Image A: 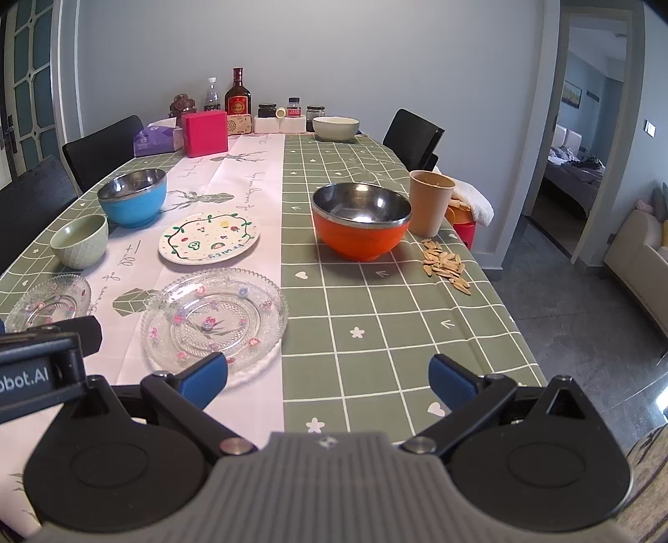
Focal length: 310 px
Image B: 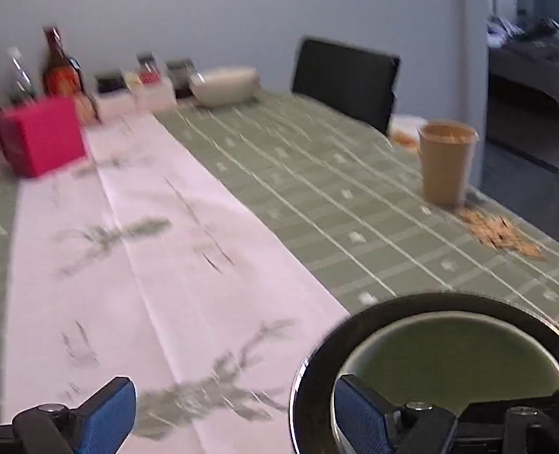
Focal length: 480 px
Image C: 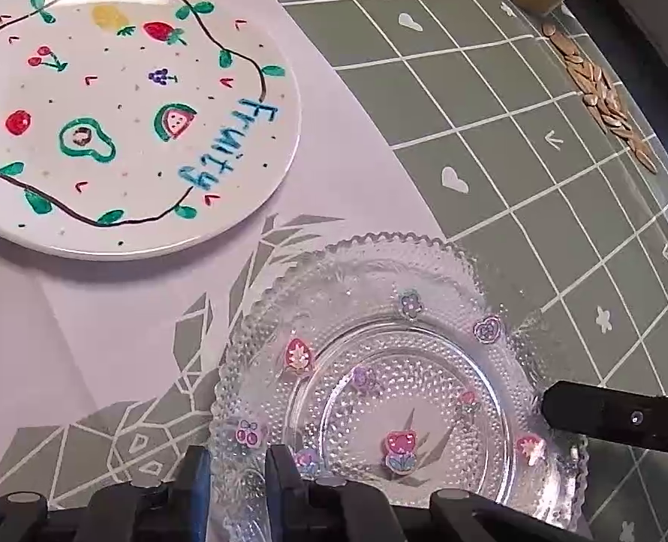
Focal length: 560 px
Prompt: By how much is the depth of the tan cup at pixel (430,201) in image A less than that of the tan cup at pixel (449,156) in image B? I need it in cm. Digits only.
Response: 9.8

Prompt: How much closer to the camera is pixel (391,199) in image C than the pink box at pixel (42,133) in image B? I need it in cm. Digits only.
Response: 51.5

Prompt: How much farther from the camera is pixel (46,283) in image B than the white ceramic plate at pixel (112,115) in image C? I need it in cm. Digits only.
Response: 28.0

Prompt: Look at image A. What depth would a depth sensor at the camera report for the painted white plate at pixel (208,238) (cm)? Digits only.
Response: 41.4

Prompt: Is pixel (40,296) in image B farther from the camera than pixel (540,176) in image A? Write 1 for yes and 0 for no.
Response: 0

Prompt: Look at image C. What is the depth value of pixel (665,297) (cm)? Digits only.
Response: 30.1

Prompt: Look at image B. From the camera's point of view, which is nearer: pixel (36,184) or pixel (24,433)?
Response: pixel (24,433)

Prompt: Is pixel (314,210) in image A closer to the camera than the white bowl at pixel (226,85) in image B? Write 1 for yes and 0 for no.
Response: 1

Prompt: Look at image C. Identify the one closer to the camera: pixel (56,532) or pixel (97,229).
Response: pixel (56,532)

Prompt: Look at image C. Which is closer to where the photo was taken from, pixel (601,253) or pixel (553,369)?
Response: pixel (553,369)

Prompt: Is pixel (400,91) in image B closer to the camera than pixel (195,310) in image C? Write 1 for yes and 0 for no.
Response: 0

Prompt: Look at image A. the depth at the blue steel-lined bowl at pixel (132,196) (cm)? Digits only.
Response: 39.0

